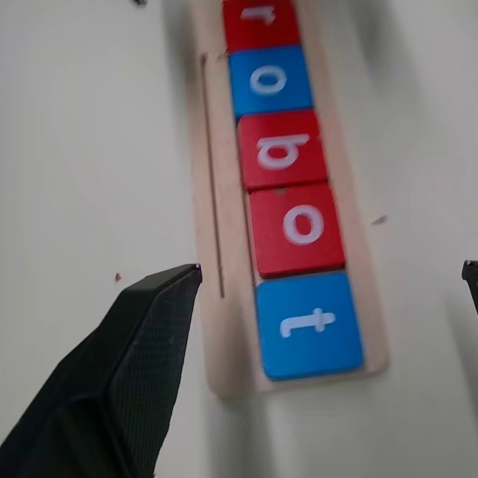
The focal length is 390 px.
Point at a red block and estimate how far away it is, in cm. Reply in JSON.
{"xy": [294, 219], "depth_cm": 12.3}
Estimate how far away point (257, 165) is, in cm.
12.9
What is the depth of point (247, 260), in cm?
12.5
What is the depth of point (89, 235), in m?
0.134
